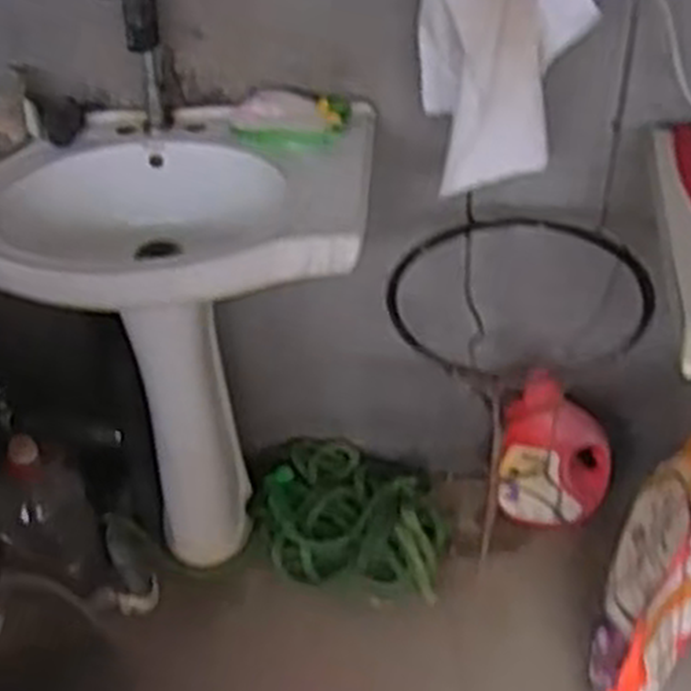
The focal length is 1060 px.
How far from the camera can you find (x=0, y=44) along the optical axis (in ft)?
5.535

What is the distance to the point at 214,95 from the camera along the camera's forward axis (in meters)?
1.624

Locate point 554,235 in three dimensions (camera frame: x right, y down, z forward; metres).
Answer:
(0.307, -0.160, 1.645)

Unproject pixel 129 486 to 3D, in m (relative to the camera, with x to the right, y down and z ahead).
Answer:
(-0.400, 0.262, 1.922)

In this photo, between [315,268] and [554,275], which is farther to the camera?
[554,275]

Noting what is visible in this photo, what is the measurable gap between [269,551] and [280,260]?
70.8 cm

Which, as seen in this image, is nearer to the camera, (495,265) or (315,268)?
(315,268)

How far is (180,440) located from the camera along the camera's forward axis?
5.728ft

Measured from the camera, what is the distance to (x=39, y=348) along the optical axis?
182.5 cm

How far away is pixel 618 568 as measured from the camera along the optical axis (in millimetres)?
1729

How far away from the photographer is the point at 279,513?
193.9 cm

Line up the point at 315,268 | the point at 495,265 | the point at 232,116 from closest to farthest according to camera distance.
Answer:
the point at 315,268 → the point at 232,116 → the point at 495,265

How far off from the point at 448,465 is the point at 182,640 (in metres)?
0.599

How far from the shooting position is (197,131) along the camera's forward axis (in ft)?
5.264

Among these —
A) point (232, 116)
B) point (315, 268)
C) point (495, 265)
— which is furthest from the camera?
point (495, 265)

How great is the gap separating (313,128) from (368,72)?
16.0 cm

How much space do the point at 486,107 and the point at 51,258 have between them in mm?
594

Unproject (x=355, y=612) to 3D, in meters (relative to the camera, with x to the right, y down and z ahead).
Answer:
(0.015, 0.471, 1.850)

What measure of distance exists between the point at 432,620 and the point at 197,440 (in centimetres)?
50.7

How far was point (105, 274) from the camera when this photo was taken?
1385 mm

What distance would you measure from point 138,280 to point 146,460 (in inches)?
21.21

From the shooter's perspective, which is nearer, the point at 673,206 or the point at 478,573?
the point at 673,206

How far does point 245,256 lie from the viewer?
1.372 meters
